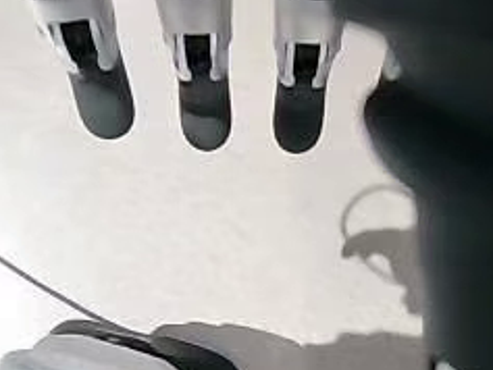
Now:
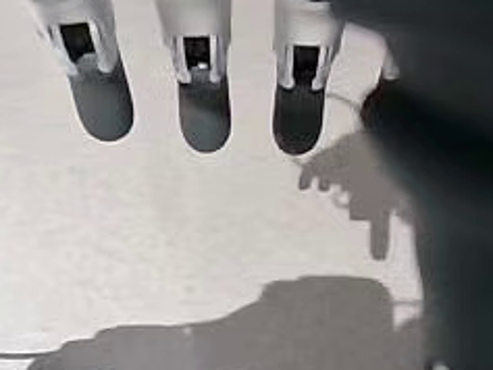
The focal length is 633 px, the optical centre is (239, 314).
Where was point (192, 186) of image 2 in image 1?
[337, 193]
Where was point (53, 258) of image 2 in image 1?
[198, 230]
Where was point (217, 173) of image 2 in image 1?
[362, 187]
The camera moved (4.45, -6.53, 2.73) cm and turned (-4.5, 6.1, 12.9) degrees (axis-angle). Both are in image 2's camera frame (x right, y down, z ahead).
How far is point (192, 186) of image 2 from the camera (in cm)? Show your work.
Same point in image 1: (337, 193)
Lens distortion: small
Without the rotation = (337, 193) rotated by (4.5, -6.1, -12.9) degrees = (235, 131)
Parallax in y = 131 - 186 = -55 px
Pixels from centre = 131 - 314 = -183 px
Depth = (focal length × move down - pixels from centre × move ahead) / parallax = (633 × (-6.53) - (-183) × 2.73) / (-55) = (-4133.49 - (-499.59)) / (-55) = -3633.9 / (-55) = 66.1 cm
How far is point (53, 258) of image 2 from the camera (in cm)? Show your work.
Same point in image 1: (198, 230)
Lens distortion: small
Without the rotation = (198, 230) rotated by (4.5, -6.1, -12.9) degrees = (105, 197)
Parallax in y = 197 - 258 = -61 px
Pixels from centre = 197 - 314 = -117 px
Depth = (focal length × move down - pixels from centre × move ahead) / parallax = (633 × (-6.53) - (-117) × 2.73) / (-61) = (-4133.49 - (-319.41)) / (-61) = -3814.08 / (-61) = 62.5 cm
